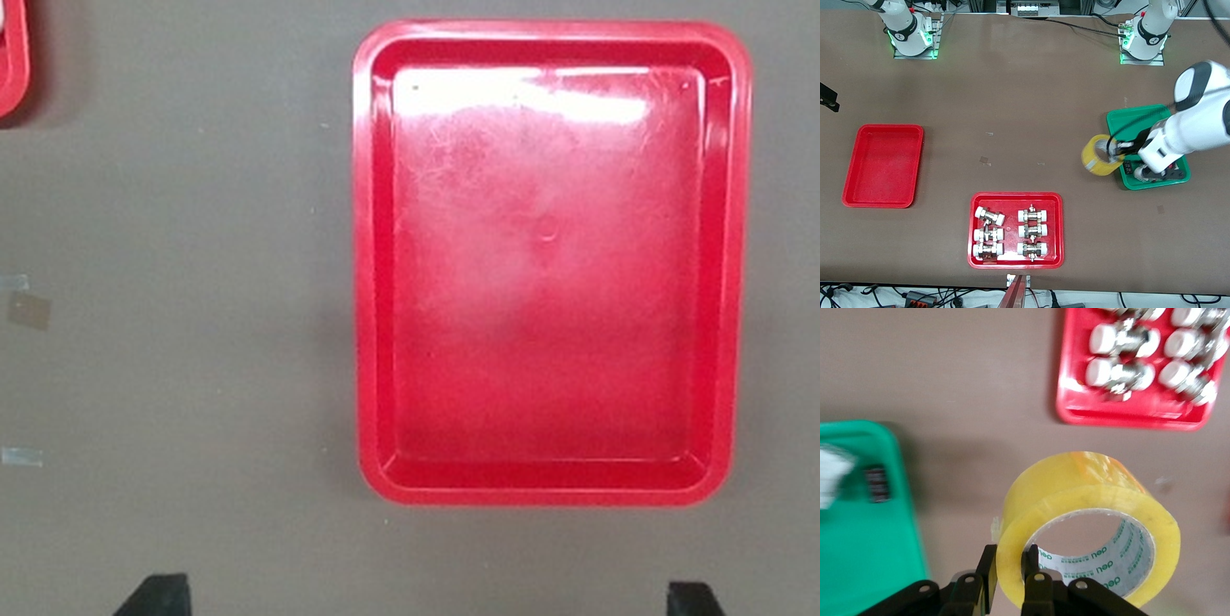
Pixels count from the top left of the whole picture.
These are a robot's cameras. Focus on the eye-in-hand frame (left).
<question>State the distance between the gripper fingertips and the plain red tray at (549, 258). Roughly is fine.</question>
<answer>17 in, roughly.</answer>
